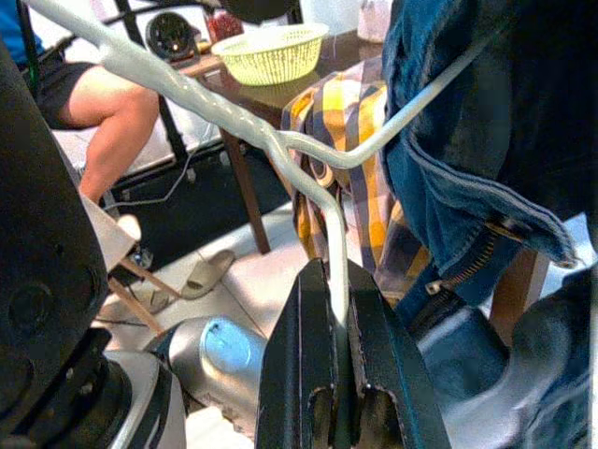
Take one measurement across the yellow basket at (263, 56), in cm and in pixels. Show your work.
True span ≈ 22.7 cm
Opposite edges: (224, 63), (319, 48)
Span in the image = sqrt((319 - 224)^2 + (63 - 48)^2) = 96 px
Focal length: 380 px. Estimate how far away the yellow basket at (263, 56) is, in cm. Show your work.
Distance = focal length * true span / span in the image = 380 * 22.7 / 96 = 89.9 cm
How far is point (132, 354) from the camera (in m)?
0.316
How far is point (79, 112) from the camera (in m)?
0.948
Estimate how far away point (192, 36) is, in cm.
118.2
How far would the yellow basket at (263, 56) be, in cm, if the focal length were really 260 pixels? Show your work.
Distance = focal length * true span / span in the image = 260 * 22.7 / 96 = 61.5 cm
